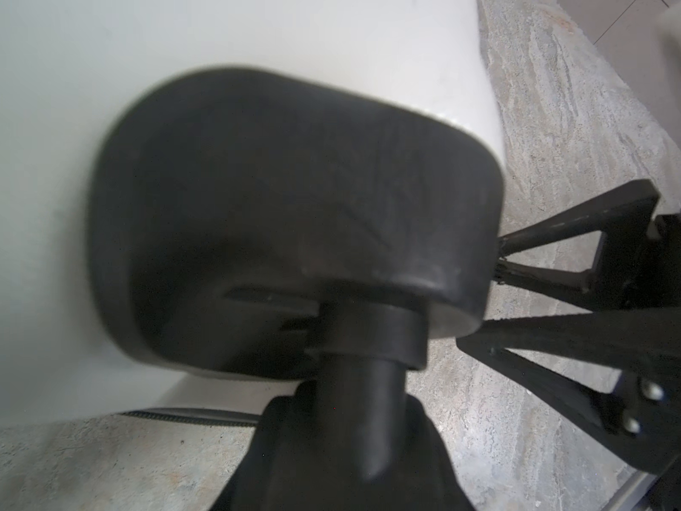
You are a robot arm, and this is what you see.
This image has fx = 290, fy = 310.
A straight line from the surface at (567, 182) to the surface at (651, 34) would be 0.320 m long.
Between the surface at (493, 488) and the surface at (512, 133), the lens is nearest to the surface at (493, 488).
Between the surface at (567, 182) and the surface at (622, 454), the one more in the foreground is the surface at (622, 454).
The estimated depth of the surface at (339, 413) from the camera is 0.048 m.
As far as I can tell, the surface at (189, 449) is 0.205 m from the camera.
Relative to the camera, the surface at (651, 34) sits at a depth of 0.464 m.
